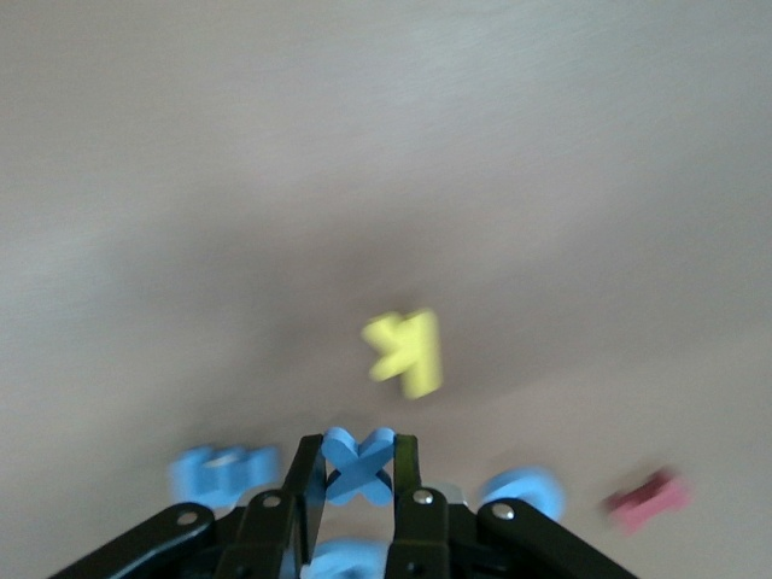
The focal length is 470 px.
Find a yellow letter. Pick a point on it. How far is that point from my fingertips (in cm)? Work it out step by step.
Where the fingertips would meet: pixel (357, 461), depth ≈ 16.4 cm
Yellow letter: pixel (405, 350), depth ≈ 18.2 cm
Forward = object depth − fingertip depth = 18.2 − 16.4 = 1.8 cm
Right of the fingertips ≈ 1.8 cm
Down from the fingertips ≈ -3.7 cm
Total distance = √(forward² + right² + down²) = √(1.8² + 1.8² + (-3.7)²) = 4.5 cm
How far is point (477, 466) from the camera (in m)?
0.206
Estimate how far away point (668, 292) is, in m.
0.188
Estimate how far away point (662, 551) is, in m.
0.222
